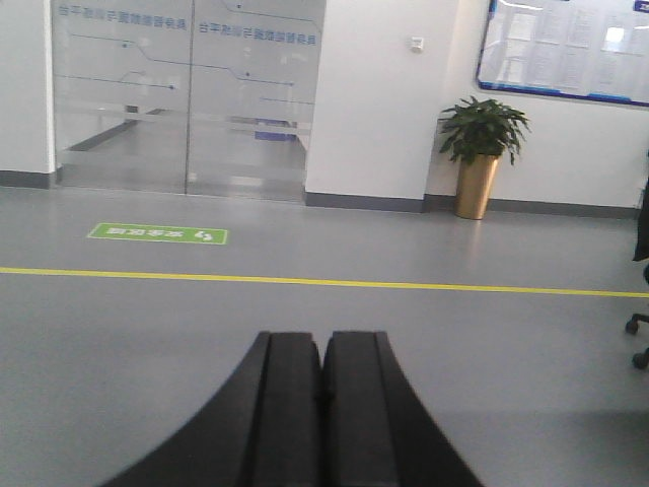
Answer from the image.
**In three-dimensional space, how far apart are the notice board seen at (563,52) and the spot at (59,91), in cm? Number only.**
373.9

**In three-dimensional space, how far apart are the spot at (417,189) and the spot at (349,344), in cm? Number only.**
382.1

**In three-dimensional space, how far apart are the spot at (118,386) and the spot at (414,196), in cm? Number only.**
279.2

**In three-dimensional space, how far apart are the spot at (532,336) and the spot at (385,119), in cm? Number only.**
200.9

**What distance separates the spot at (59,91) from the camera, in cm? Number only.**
340.8

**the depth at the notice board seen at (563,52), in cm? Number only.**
392.3

